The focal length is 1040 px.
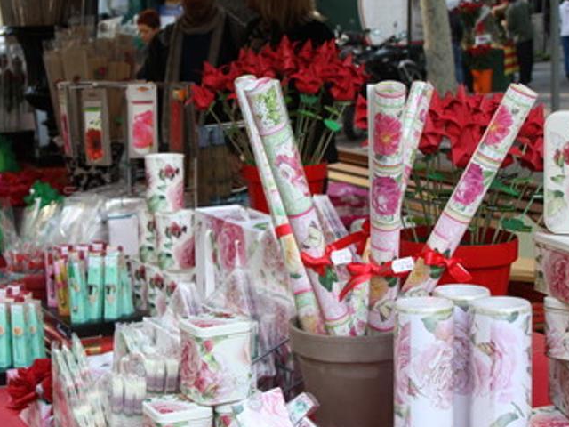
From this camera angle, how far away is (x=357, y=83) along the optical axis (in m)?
2.56

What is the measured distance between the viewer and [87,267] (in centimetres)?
247

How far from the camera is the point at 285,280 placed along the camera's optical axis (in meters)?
1.84

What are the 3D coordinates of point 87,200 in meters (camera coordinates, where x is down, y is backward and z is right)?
(-0.04, -2.97, -0.57)

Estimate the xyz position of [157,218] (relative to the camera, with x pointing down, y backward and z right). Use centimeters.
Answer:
(1, -239, -29)

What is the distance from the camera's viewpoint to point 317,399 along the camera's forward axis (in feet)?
5.16

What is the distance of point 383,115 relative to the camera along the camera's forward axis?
1.59 meters

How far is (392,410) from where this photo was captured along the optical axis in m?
1.57

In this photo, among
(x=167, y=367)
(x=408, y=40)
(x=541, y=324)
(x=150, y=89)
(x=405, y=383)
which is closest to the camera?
(x=405, y=383)

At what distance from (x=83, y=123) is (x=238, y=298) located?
1659mm

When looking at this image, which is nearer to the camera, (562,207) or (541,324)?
(562,207)

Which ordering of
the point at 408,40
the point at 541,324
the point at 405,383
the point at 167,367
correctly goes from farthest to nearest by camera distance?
the point at 408,40
the point at 541,324
the point at 167,367
the point at 405,383

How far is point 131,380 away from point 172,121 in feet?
4.80

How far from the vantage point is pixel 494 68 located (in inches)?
675

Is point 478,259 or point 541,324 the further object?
point 541,324

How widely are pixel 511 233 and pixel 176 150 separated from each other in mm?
1317

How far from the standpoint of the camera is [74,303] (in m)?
2.47

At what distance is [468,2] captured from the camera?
19.2 m

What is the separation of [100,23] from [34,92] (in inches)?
16.6

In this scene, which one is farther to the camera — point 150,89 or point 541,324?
point 150,89

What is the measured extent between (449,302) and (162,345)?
0.57 meters

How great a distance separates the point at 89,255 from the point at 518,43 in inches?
634

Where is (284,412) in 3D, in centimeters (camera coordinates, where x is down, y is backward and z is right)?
(26, -134, 0)
